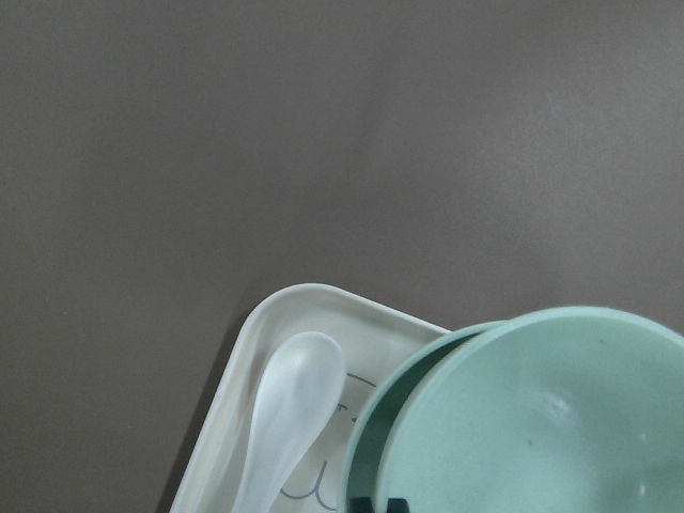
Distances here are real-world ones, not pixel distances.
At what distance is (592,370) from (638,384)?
1.7 centimetres

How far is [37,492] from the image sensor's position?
0.22 meters

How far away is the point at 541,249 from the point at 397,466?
0.14m

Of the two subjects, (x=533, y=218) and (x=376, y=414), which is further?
(x=533, y=218)

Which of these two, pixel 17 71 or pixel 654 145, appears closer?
pixel 17 71

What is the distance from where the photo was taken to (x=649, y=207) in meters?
0.26

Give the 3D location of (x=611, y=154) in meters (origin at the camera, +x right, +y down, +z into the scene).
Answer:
(0.143, -0.056, 0.263)

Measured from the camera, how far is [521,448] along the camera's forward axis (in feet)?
0.65

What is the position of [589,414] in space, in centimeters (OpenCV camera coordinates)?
(9.6, 6.0, 19.3)

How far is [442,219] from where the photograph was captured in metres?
0.25

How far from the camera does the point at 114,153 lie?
235 millimetres

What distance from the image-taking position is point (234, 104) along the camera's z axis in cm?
24.3

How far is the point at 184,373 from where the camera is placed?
9.14 inches

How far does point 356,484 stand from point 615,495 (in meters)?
0.10

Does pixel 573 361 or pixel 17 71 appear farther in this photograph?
pixel 17 71

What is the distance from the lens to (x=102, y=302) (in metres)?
0.23

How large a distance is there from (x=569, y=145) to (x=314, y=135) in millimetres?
134
